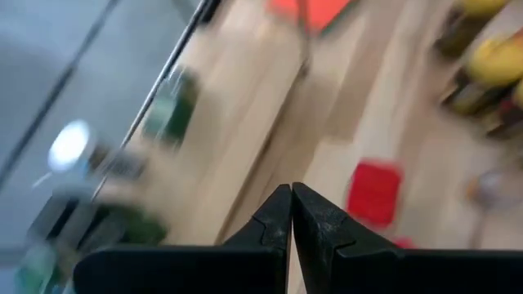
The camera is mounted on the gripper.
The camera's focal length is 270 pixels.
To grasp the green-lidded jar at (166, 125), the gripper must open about 6 cm.
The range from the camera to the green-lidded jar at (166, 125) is 36 cm.
